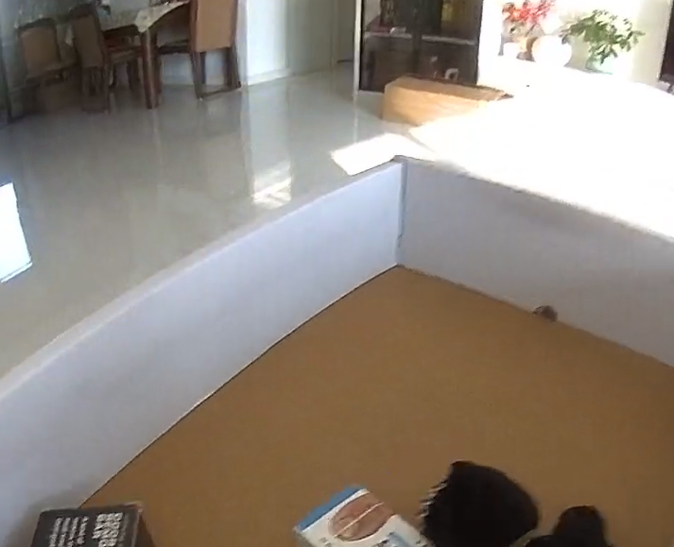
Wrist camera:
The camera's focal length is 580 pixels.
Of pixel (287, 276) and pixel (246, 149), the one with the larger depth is pixel (246, 149).
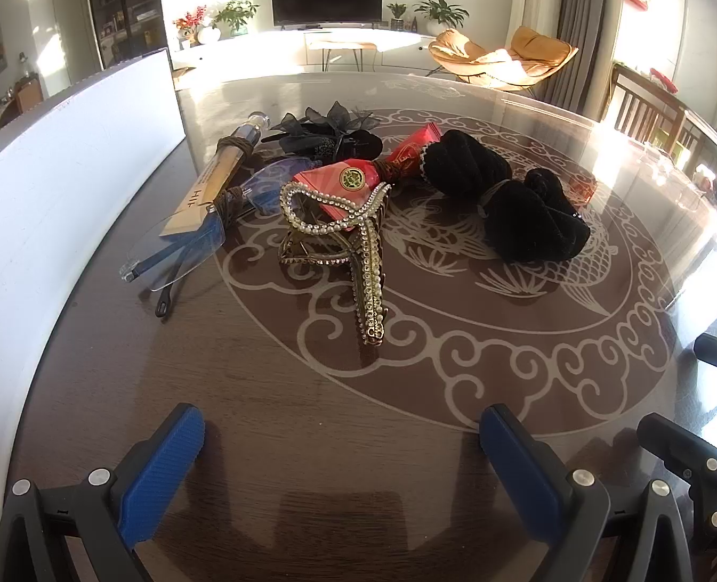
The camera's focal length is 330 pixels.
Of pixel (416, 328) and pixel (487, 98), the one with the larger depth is pixel (487, 98).
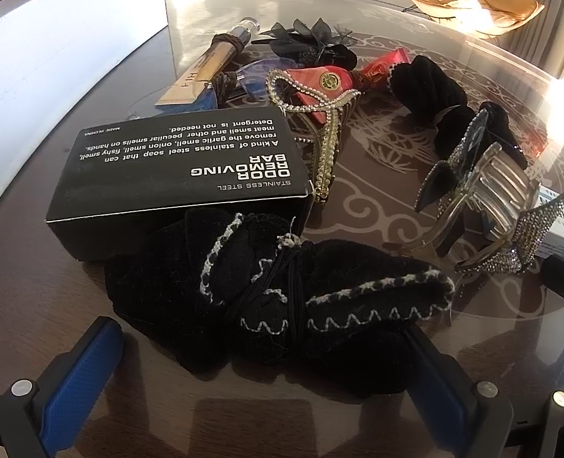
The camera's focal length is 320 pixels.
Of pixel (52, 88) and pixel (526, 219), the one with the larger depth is pixel (52, 88).
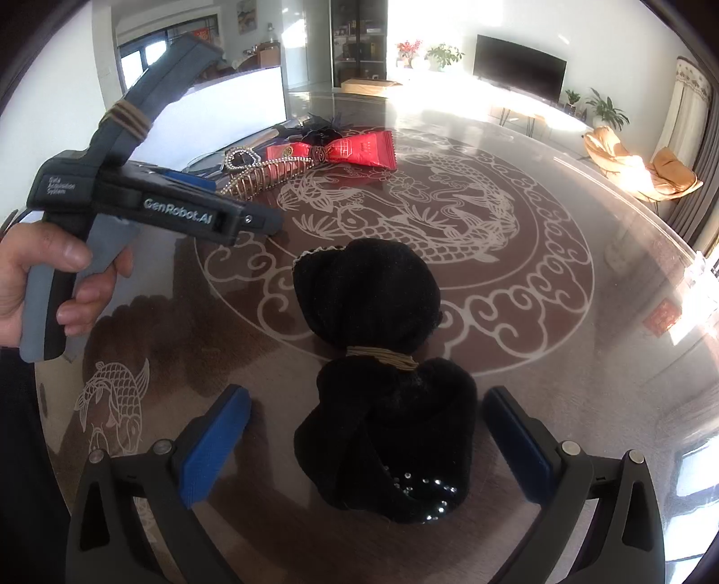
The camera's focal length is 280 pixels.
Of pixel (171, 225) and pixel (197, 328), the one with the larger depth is pixel (197, 328).
